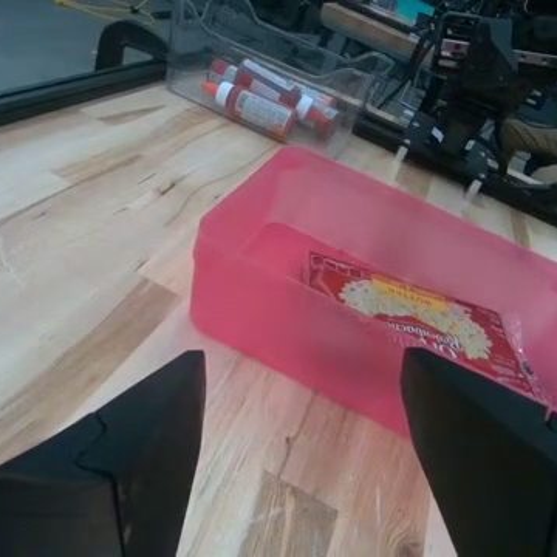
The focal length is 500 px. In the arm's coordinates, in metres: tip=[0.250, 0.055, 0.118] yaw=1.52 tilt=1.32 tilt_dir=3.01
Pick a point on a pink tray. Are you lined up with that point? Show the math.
Pink tray: at (308, 208)
Going straight down, the gripper lands: below the image
Gap right in the image ~ 0.059 m
Gap up in the image ~ 0.306 m
Image right, in the arm's axes = (cos(yaw), sin(yaw)) = (cos(1.52), sin(1.52)) = (0.051, 0.999)
Image up, in the arm's axes = (-sin(yaw), cos(yaw)) = (-0.999, 0.051)
Move = gap right * image right + gap up * image up = 0.059 * (0.051, 0.999) + 0.306 * (-0.999, 0.051) = (-0.303, 0.075) m
New position = tip + move = (0.250, 0.055) + (-0.303, 0.075) = (-0.053, 0.130) m
Length of the move = sqrt((-0.303)**2 + 0.075**2) = 0.312 m
Lined up (within 0.02 m)? 0.312 >= 0.02, so no
